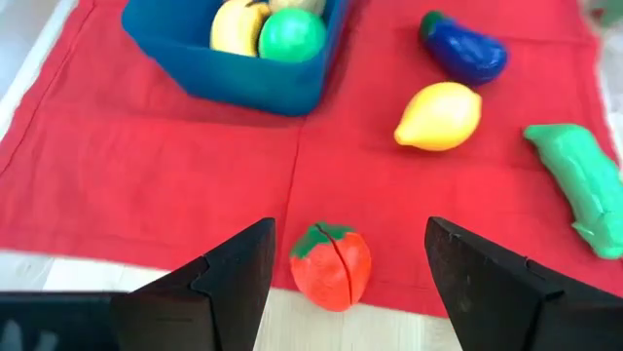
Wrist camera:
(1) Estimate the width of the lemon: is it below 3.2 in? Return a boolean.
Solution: true
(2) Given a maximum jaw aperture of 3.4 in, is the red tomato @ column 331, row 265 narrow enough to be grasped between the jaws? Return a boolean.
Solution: true
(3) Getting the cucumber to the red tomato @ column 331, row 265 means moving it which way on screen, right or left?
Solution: left
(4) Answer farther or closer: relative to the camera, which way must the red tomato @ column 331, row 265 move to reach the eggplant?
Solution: farther
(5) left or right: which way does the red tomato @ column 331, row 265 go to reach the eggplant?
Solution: right
